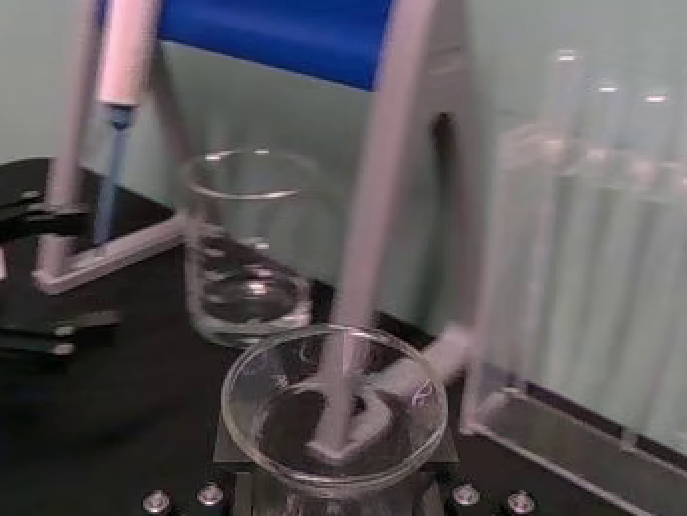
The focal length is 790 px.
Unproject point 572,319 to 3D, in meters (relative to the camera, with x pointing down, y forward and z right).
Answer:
(0.037, 0.492, 0.139)

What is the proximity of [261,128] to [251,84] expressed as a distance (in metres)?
0.037

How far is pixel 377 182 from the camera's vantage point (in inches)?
15.89

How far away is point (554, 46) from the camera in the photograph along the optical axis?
0.444 m

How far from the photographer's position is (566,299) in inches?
19.21

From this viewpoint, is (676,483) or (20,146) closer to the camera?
(676,483)

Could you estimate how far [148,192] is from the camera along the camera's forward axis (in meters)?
0.764

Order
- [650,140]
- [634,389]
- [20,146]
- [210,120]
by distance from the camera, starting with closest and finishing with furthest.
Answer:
[650,140] → [634,389] → [210,120] → [20,146]

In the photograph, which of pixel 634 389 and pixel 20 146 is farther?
pixel 20 146

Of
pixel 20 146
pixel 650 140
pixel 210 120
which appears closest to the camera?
pixel 650 140

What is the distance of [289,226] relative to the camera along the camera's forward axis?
1.707ft

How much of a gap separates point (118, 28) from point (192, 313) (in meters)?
0.203

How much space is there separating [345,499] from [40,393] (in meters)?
0.394

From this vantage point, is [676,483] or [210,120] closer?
[676,483]

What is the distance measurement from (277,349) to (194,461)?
0.305 meters

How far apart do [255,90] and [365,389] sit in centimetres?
48.7

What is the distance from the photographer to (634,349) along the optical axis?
473 millimetres

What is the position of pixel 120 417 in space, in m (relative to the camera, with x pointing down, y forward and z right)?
(0.096, 0.475, -0.135)

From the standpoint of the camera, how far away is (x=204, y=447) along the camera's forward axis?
1.501 ft

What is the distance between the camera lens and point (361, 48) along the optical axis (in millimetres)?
407

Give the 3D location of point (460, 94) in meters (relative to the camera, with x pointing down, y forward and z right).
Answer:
(-0.088, 0.422, 0.063)

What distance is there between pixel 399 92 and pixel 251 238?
168 millimetres

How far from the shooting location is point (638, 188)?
376mm
